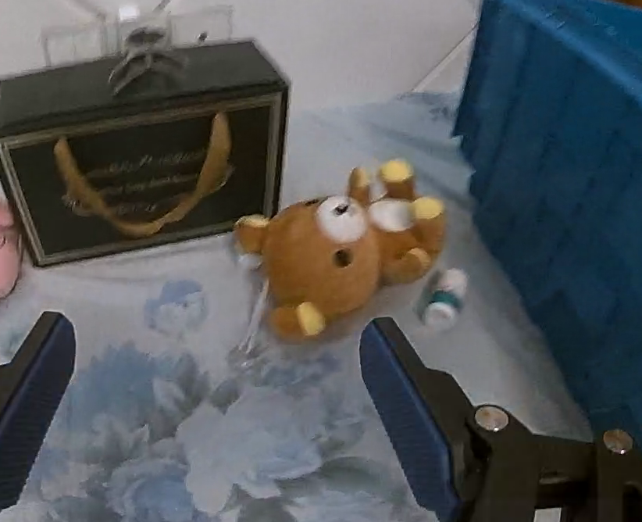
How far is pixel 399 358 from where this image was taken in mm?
108

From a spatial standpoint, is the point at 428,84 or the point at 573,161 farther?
the point at 428,84

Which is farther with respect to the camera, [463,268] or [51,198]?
[463,268]

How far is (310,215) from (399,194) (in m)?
0.096

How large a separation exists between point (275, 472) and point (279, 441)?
2.6 cm

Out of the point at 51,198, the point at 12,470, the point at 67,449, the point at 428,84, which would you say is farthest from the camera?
the point at 428,84

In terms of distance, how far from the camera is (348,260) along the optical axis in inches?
15.68

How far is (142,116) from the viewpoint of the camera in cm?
36.1

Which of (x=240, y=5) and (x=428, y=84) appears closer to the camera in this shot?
(x=240, y=5)

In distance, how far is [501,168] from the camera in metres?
0.433

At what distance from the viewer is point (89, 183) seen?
384 mm

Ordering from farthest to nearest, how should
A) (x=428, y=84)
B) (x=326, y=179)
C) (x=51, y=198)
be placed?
(x=428, y=84), (x=326, y=179), (x=51, y=198)

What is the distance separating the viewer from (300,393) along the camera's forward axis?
400 millimetres

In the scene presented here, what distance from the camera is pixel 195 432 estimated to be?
1.183 feet

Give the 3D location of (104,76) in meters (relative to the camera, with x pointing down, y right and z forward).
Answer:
(-0.164, -0.189, 0.374)

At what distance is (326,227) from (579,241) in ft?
0.692

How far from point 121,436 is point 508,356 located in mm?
356

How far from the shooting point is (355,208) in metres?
0.406

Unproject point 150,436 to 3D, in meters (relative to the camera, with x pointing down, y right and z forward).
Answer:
(0.144, -0.128, 0.350)

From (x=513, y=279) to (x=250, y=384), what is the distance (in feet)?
0.949

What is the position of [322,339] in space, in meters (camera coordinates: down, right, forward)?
(0.072, 0.003, 0.439)

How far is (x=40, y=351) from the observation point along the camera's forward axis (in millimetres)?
86

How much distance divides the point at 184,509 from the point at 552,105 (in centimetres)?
41.5
